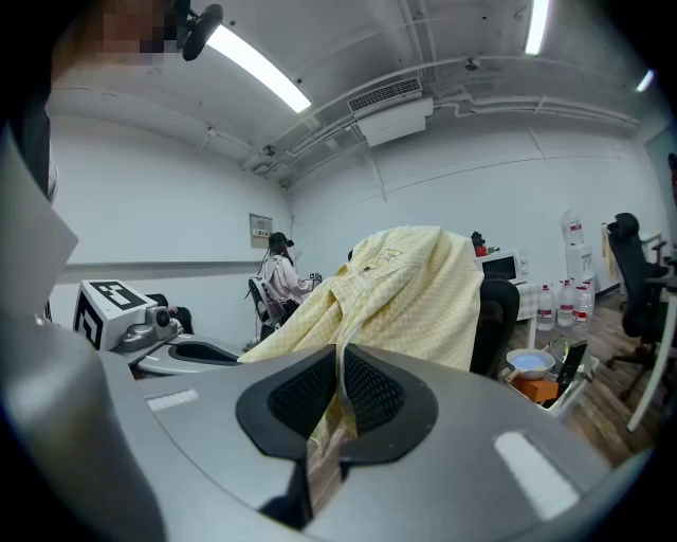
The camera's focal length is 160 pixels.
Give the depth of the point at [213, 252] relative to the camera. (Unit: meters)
I'd say 1.700 m.
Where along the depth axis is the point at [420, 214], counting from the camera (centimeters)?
200.1 cm, roughly.
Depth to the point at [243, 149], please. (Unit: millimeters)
1859 mm.
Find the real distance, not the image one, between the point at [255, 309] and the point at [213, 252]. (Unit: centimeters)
Best guess: 101.8 cm.
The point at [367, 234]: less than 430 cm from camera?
Yep.
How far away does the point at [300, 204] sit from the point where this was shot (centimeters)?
The camera is 290.8 cm from the point at [300, 204].
